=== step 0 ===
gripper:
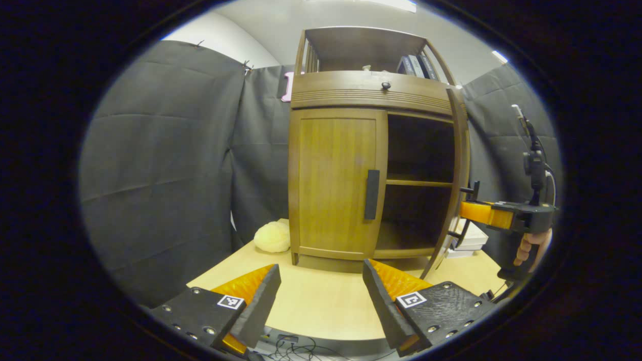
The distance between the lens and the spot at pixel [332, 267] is 0.278 m.
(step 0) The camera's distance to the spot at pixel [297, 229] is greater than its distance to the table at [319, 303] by 0.081 m.
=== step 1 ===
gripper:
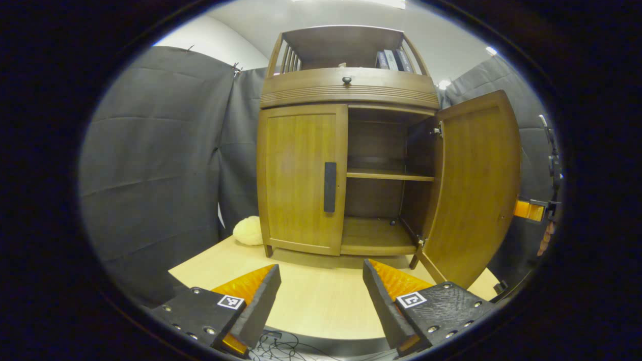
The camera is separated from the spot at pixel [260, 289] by 0.083 m.
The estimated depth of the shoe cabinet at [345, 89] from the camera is 0.206 m.
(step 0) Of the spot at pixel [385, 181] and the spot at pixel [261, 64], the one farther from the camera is the spot at pixel [261, 64].
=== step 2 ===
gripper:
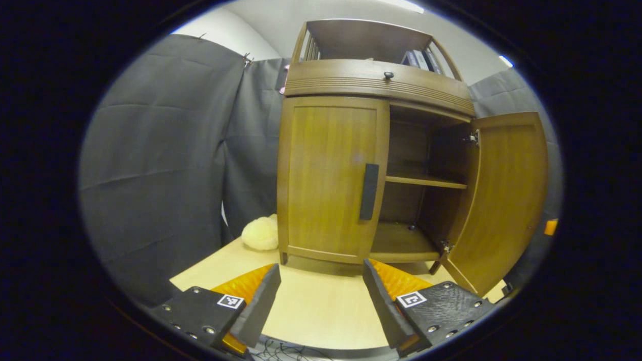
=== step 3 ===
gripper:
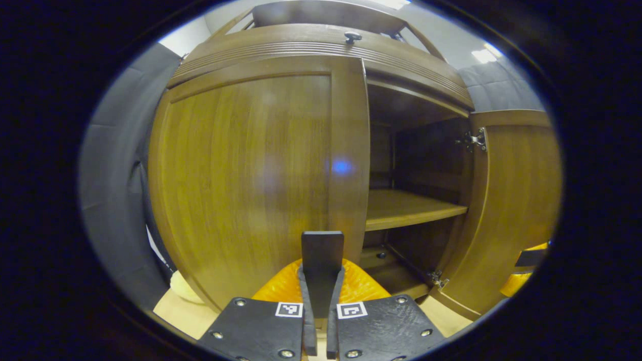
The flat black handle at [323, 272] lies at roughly 0.098 m from the camera.
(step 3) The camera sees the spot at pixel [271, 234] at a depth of 0.114 m.
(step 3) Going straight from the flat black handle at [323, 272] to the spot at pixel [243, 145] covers 0.117 m.
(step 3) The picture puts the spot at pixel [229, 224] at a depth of 0.111 m.
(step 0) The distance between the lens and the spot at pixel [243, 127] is 0.578 m.
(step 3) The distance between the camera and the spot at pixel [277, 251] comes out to 0.117 m.
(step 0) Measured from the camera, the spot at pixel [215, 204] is 0.477 m away.
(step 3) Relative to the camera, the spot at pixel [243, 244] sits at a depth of 0.114 m.
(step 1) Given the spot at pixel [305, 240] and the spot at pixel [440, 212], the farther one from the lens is the spot at pixel [305, 240].
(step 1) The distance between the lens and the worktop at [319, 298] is 0.178 m.
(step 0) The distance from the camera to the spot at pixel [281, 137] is 0.575 m.
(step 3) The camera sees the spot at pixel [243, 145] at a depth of 0.105 m.
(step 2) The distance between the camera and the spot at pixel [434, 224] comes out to 0.265 m.
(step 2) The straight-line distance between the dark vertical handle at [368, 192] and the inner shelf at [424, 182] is 0.088 m.
